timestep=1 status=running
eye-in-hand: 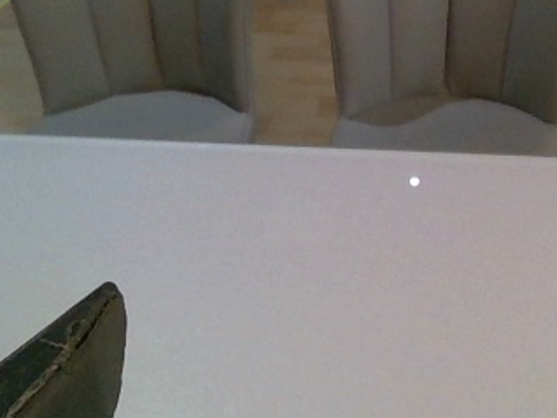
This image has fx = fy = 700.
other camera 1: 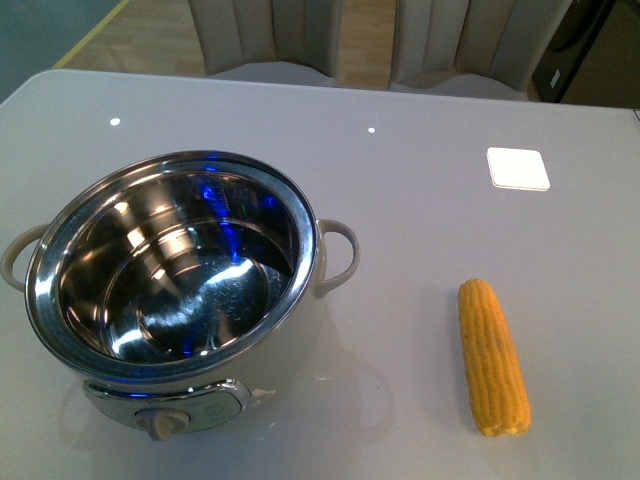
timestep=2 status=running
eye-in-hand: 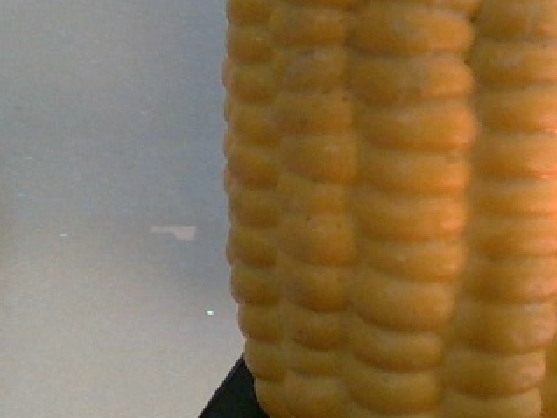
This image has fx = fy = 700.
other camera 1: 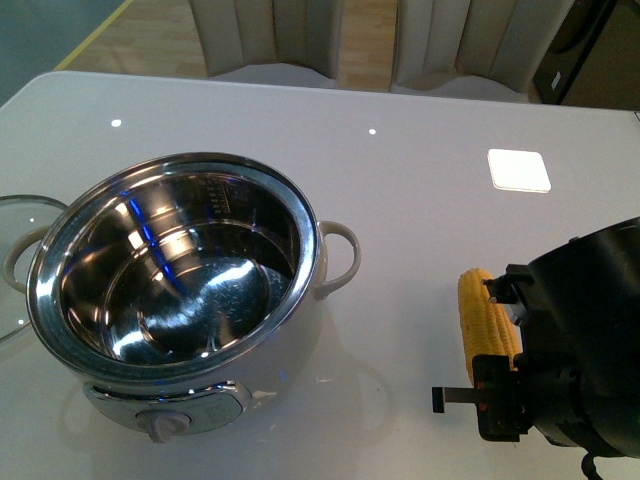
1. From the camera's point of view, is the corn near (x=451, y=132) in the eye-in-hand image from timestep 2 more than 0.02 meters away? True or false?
True.
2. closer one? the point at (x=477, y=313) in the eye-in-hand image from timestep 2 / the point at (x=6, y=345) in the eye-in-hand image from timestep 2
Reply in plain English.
The point at (x=477, y=313) in the eye-in-hand image from timestep 2 sits closer.
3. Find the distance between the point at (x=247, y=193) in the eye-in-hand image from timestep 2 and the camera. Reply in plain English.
Its depth is about 0.065 meters.
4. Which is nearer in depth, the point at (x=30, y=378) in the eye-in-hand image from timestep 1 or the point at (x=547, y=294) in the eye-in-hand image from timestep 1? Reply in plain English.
The point at (x=30, y=378) in the eye-in-hand image from timestep 1, by the look of it.
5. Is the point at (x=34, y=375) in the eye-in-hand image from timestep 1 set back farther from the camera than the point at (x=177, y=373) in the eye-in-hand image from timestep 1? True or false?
False.
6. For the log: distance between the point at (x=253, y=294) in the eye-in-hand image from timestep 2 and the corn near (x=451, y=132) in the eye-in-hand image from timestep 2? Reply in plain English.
Approximately 0.025 meters.
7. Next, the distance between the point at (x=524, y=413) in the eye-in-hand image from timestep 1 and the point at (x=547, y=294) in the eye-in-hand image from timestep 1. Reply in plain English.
Estimated: 0.127 meters.
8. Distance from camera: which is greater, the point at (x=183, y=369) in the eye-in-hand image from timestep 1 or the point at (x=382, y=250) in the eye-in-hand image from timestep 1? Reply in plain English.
The point at (x=382, y=250) in the eye-in-hand image from timestep 1 is further.
